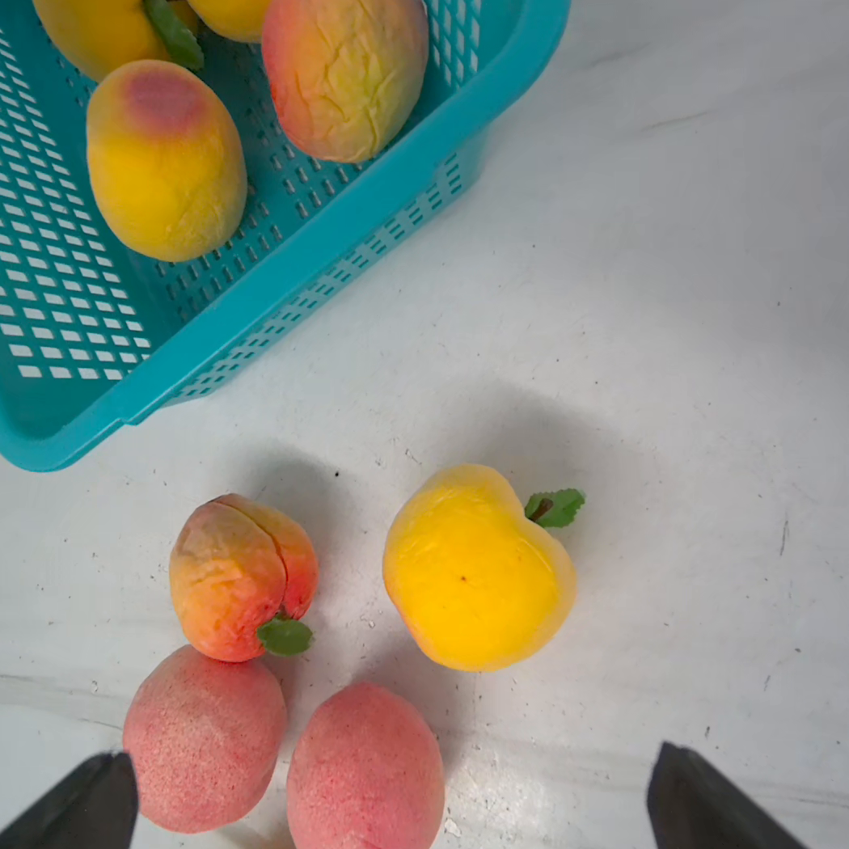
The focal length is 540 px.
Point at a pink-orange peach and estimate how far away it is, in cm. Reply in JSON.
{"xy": [205, 715], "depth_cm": 24.4}
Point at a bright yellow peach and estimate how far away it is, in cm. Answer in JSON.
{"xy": [167, 166], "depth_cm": 24.4}
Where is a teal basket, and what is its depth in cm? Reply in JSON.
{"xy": [86, 331], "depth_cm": 28.0}
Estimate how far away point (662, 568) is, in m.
0.243
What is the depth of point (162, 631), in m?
0.326
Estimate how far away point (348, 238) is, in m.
0.178
